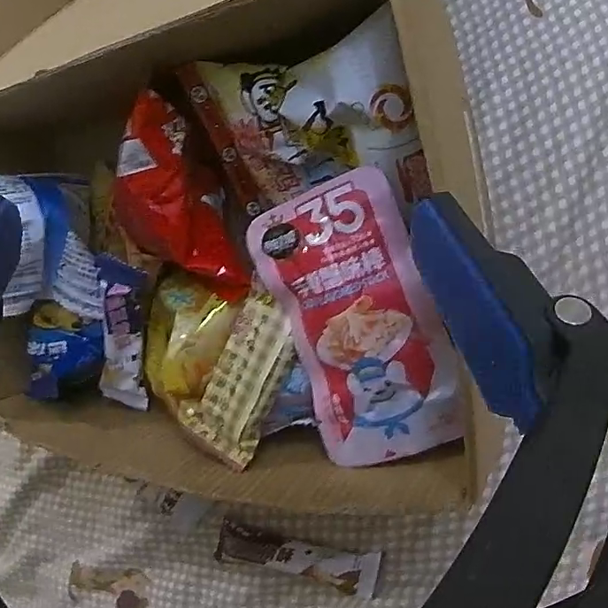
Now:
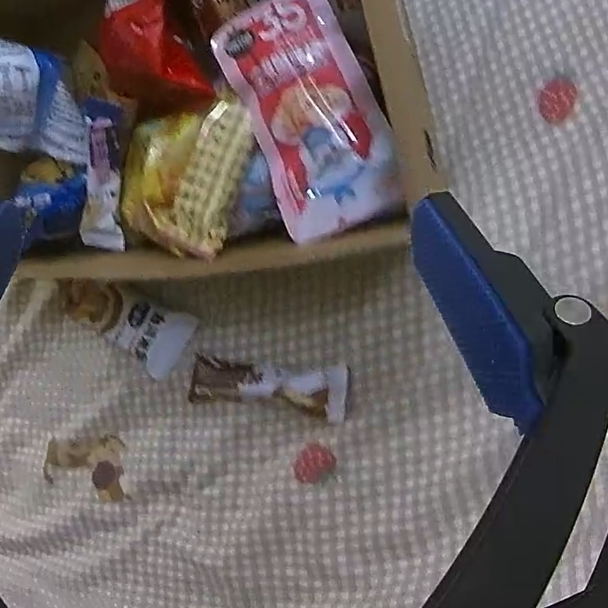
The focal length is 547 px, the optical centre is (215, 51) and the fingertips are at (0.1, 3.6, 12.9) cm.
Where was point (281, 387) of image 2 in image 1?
[311, 568]
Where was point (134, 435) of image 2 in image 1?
[159, 574]
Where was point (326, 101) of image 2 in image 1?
[383, 327]
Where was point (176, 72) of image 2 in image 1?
[203, 256]
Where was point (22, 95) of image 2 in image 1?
[24, 253]
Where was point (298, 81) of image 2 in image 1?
[351, 301]
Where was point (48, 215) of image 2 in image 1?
[63, 369]
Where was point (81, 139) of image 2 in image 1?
[97, 297]
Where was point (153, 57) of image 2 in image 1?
[173, 239]
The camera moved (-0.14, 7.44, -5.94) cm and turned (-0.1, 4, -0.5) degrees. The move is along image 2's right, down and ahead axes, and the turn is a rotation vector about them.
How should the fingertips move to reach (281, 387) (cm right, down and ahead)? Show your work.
Match in image 1: (311, 568)
Lens distortion: too large to triangulate
Depth by eye ≈ 22.6 cm
Right of the camera ≈ 3.2 cm
Down from the camera ≈ 16.2 cm
Offset = (right, down, depth) − fingertips = (3.2, 16.2, 22.6) − (0.1, 3.6, 12.9) = (3.1, 12.6, 9.7) cm
Between the fingers? no
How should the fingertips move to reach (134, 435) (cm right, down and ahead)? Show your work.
Match in image 1: (159, 574)
Lens distortion: too large to triangulate
Depth by eye ≈ 25.7 cm
Right of the camera ≈ -4.7 cm
Down from the camera ≈ 22.3 cm
Offset = (right, down, depth) − fingertips = (-4.7, 22.3, 25.7) − (0.1, 3.6, 12.9) = (-4.8, 18.7, 12.8) cm
Between the fingers? no
